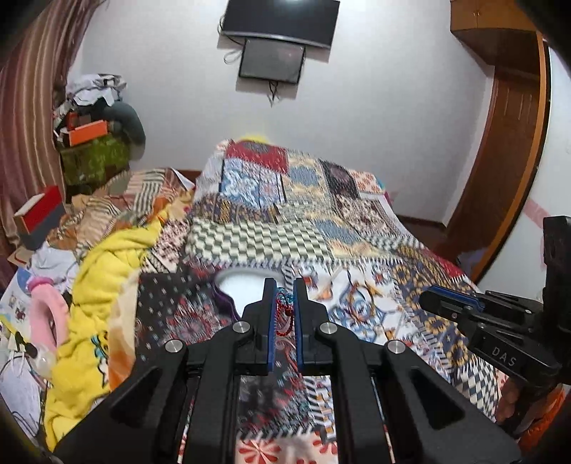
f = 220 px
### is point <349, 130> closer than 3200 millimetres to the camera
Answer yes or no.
yes

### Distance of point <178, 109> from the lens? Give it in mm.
1255 millimetres

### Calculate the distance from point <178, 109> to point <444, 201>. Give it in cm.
260.4 centimetres

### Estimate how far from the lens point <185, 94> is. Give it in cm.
120.0 centimetres

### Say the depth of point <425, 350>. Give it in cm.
23.7 centimetres

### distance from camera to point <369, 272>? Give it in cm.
36.9 centimetres

